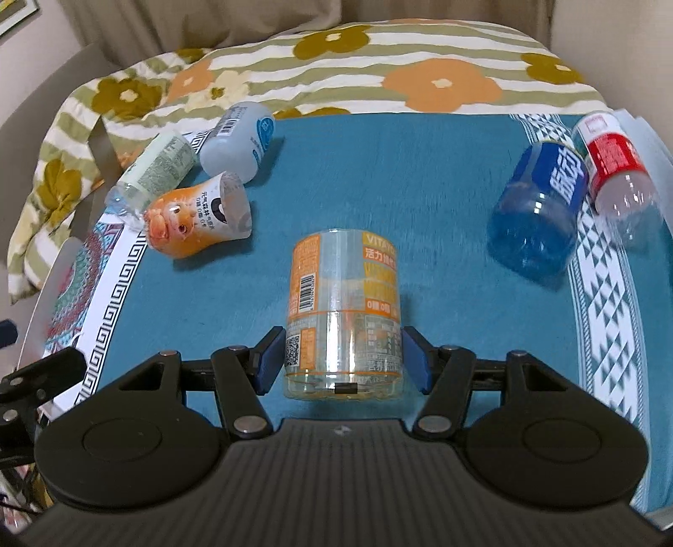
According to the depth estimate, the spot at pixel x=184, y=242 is 9 in from the camera.
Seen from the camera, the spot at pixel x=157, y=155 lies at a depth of 11 in.
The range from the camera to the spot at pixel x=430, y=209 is 10 in.
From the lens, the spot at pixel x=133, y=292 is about 10 in away.
